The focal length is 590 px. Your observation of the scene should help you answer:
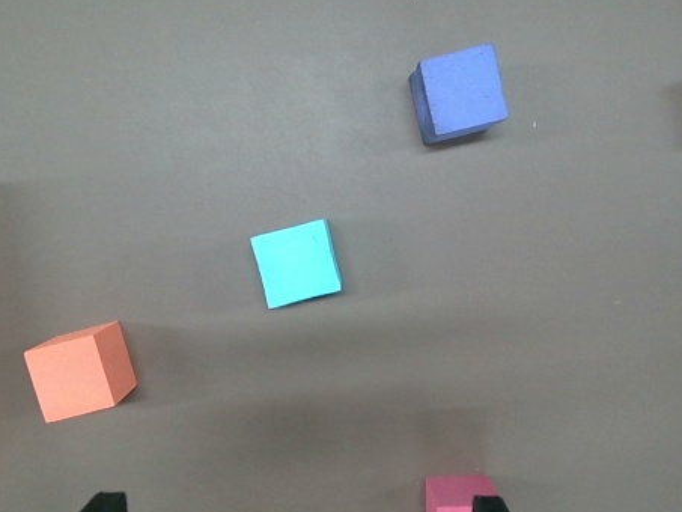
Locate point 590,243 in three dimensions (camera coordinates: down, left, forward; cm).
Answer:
(-1.1, -22.7, 53.2)

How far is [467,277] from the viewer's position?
53.2cm

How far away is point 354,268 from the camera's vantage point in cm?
53.0

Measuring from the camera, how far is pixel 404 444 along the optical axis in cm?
54.4

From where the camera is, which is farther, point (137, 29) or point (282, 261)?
point (137, 29)

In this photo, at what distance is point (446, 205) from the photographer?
1.728 feet

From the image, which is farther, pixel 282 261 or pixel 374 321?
pixel 374 321

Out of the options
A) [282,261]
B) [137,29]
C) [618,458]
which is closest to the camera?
[282,261]

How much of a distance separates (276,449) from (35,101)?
379mm

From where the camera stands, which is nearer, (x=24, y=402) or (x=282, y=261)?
(x=282, y=261)

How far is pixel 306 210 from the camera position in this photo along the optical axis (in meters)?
0.525

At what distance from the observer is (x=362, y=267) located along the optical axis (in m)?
0.530

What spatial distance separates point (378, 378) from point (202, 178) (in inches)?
9.53

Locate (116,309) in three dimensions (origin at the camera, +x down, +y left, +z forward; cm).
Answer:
(4.9, 20.5, 52.9)

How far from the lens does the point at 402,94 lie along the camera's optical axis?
518 millimetres

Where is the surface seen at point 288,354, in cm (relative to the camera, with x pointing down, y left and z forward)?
(9.1, 4.9, 53.5)

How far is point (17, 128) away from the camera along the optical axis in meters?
0.514

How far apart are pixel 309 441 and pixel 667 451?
34.5cm

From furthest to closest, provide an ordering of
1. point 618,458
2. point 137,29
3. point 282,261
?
1. point 618,458
2. point 137,29
3. point 282,261

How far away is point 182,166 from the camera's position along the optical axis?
20.47 inches

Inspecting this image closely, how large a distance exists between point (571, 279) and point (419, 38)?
25.5cm

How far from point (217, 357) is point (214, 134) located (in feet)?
0.658

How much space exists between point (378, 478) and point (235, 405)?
153 millimetres
